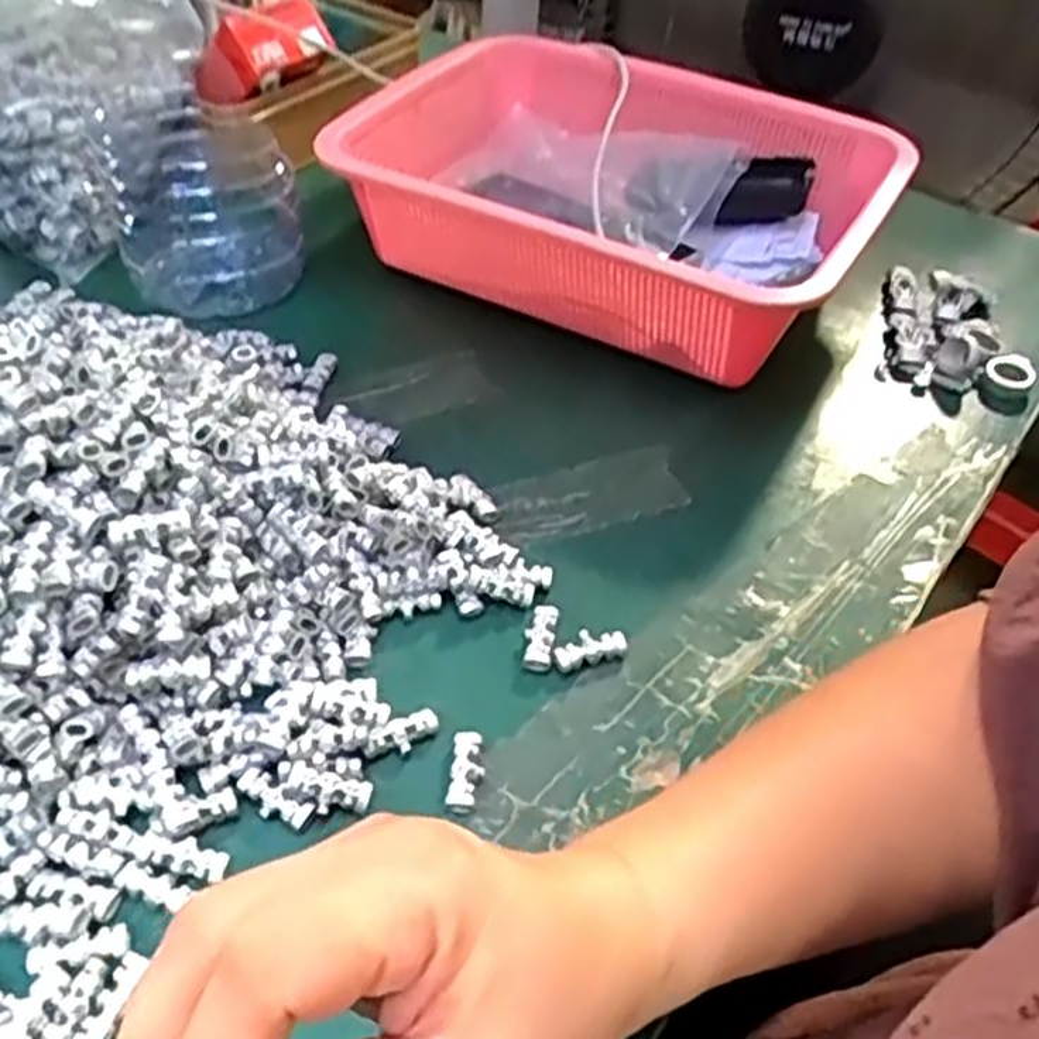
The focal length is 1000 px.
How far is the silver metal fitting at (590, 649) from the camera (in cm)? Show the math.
Edge pixels: (552, 660), (626, 639)
True span: about 3.2 cm
Apparent span = sqrt((626 - 552)^2 + (660 - 639)^2) = 77 px
Distance from the camera = focal length * true span / apparent span = 1000 * 3.2 / 77 = 41.6 cm
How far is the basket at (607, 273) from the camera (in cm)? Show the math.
Edge pixels: (363, 99), (846, 270)
True span: about 30.6 cm
Apparent span = sqrt((846 - 363)^2 + (270 - 99)^2) = 512 px
Distance from the camera = focal length * true span / apparent span = 1000 * 30.6 / 512 = 59.8 cm
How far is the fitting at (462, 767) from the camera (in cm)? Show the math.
Edge pixels: (472, 731), (460, 813)
True span: about 3.1 cm
Apparent span = sqrt((472 - 460)^2 + (813 - 731)^2) = 83 px
Distance from the camera = focal length * true span / apparent span = 1000 * 3.1 / 83 = 37.3 cm
